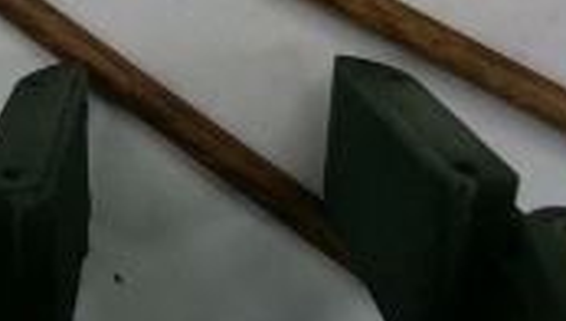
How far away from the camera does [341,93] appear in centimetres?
9.1

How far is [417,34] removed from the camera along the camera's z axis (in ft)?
0.374

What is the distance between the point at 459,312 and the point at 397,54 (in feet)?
0.170

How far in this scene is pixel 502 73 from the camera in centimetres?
11.8

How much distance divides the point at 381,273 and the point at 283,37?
4.3cm

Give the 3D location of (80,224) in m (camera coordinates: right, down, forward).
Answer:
(-0.024, 0.008, 0.083)

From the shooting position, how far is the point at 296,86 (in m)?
0.113

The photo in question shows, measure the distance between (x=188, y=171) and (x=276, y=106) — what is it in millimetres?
17

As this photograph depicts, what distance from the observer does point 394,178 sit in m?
0.081

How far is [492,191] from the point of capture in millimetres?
71

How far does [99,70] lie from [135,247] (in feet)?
0.093

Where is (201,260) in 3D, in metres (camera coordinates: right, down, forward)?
(-0.013, 0.016, 0.114)

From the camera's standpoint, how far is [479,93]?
12.0 cm

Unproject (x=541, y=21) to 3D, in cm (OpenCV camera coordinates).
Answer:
(4.0, -2.3, 12.0)

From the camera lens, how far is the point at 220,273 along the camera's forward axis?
0.115 m

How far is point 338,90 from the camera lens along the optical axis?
9.2 cm

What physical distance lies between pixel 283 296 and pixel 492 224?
0.169ft
